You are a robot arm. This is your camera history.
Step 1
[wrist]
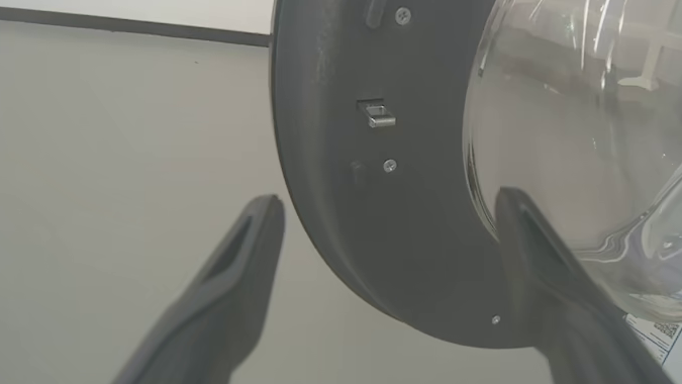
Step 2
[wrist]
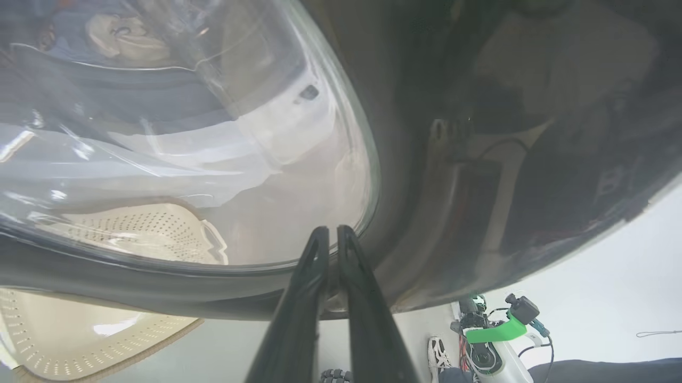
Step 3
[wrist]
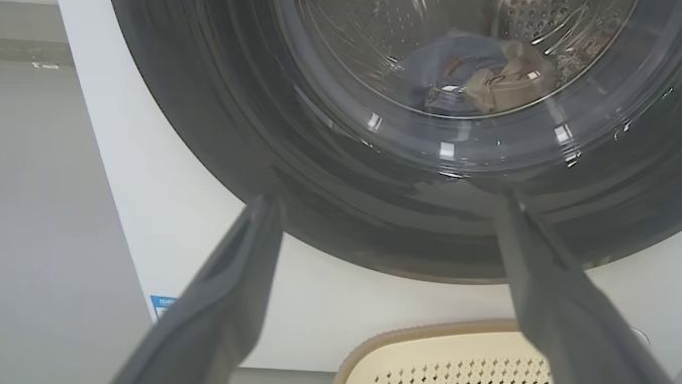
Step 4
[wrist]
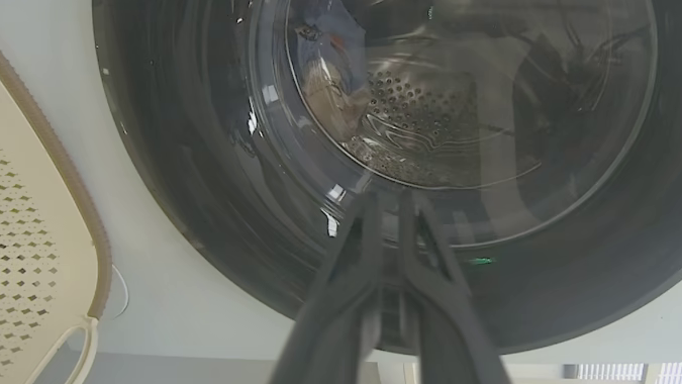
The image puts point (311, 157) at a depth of 41.7 cm.
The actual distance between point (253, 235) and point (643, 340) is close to 34.7 cm.
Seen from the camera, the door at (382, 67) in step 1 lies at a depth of 20.4 cm.
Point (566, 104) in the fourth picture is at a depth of 34.2 cm.
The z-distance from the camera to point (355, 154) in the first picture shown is 22.6 cm.
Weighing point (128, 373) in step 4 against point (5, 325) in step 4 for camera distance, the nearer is point (5, 325) in step 4.
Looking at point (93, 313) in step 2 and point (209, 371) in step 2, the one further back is point (209, 371) in step 2.
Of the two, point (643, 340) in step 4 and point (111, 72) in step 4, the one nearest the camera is point (111, 72) in step 4.
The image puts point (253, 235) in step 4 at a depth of 40.0 cm.
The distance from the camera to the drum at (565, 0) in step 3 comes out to 32.8 cm.
